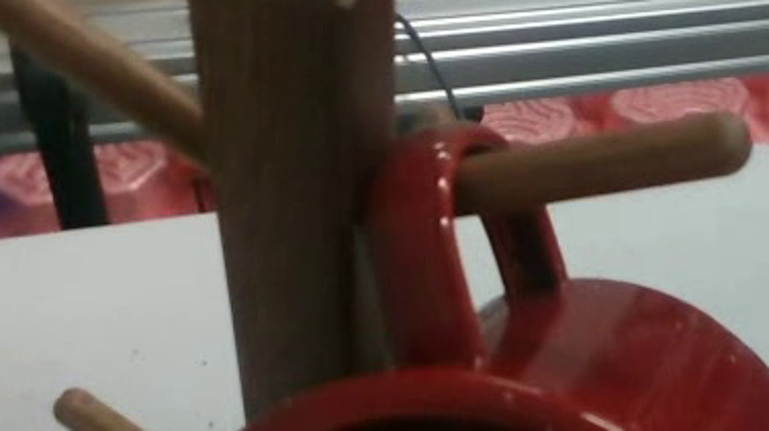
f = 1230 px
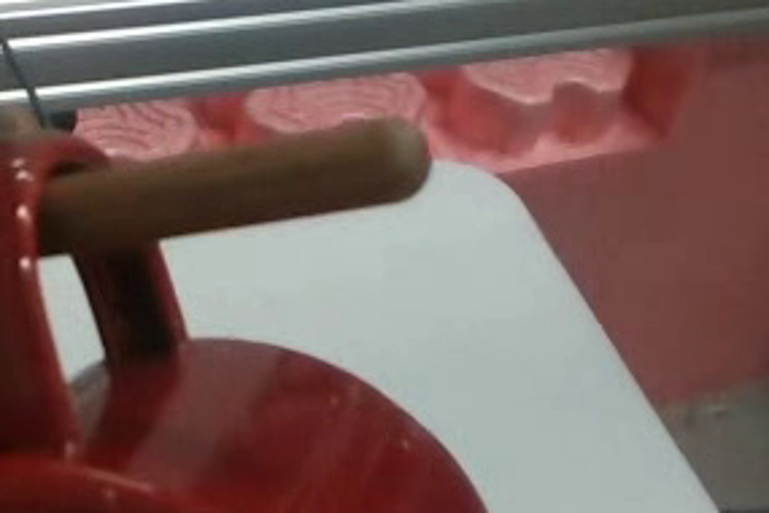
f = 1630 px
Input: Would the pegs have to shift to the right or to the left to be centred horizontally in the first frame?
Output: left
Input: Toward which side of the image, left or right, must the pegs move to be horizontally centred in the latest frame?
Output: right
